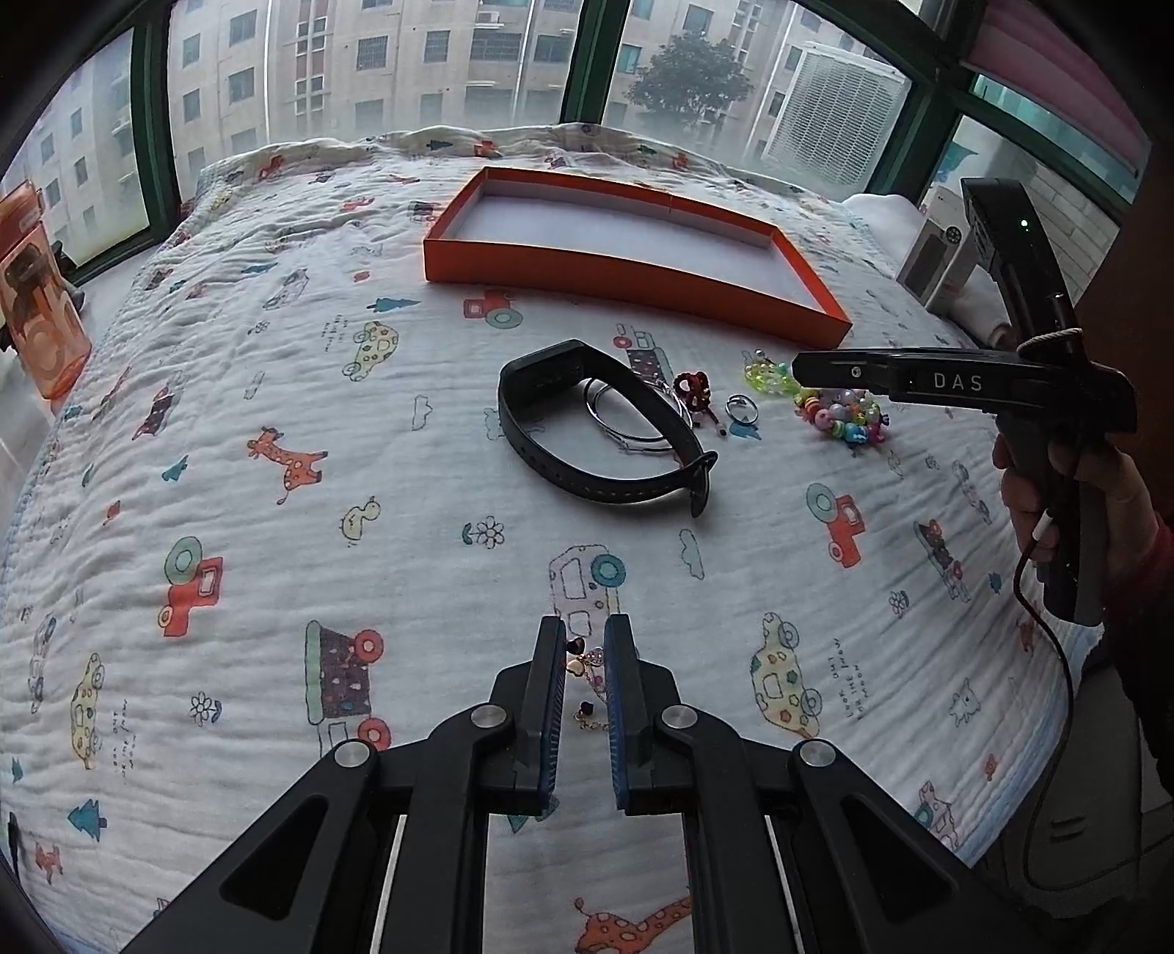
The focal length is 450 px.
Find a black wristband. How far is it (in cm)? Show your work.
Location: (548, 372)
Endpoints: (499, 376), (708, 487)
Apparent size = √((708 − 499)² + (487 − 376)²) = 237 px
Actual size ≈ 9.8 cm
Distance = focal length × actual size / apparent size = 450 × 9.8 / 237 = 18.6 cm
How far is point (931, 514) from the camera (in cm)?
21.7
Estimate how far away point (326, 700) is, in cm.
11.9
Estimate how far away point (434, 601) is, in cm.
14.6
